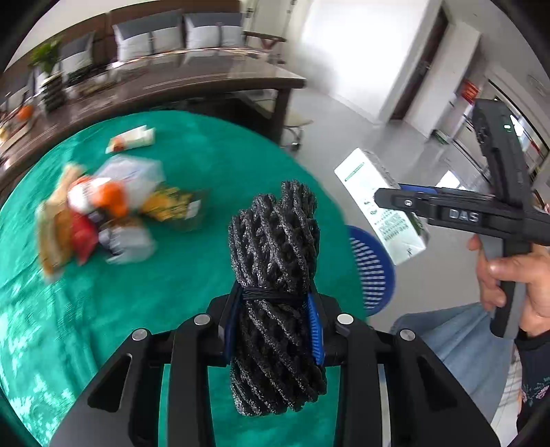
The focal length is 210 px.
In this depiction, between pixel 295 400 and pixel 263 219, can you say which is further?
pixel 263 219

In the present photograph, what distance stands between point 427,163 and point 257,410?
2562 millimetres

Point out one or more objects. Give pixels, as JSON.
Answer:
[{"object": "black foam net roll", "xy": [275, 275]}]

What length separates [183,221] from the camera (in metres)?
0.211

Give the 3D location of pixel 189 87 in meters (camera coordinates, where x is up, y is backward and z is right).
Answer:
(0.359, -0.407, -0.214)

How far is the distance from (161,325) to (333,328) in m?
0.153

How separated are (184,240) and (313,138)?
1.336 meters

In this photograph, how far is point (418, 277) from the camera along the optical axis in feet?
2.806

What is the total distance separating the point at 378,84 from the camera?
5.314ft

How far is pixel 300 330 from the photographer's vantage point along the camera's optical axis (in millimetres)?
87

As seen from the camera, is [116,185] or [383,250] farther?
[383,250]

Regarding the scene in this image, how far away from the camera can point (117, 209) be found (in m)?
0.171

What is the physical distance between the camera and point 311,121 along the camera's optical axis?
997 mm

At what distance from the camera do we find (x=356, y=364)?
53 millimetres

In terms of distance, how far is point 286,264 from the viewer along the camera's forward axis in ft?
0.322

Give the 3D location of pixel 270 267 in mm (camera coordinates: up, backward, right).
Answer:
(-18, -100, -2)

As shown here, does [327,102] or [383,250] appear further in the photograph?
[327,102]

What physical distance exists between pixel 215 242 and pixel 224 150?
17.0 centimetres
